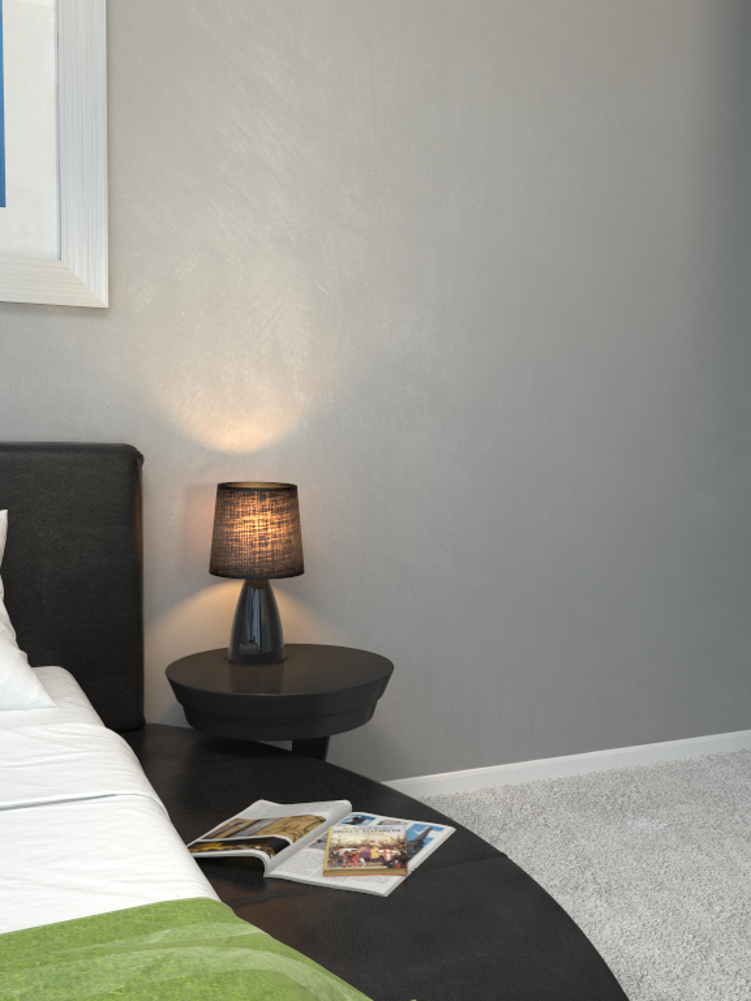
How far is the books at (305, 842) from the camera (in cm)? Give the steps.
Endpoints: (188, 846), (453, 829)
True size ≈ 45.2 cm
Size in pixels = √((453 − 188)² + (846 − 829)²) = 266 px
Focal length ≈ 1160 px
Distance = focal length × true size ÷ size in pixels = 1160 × 45.2 ÷ 266 = 197.1 cm
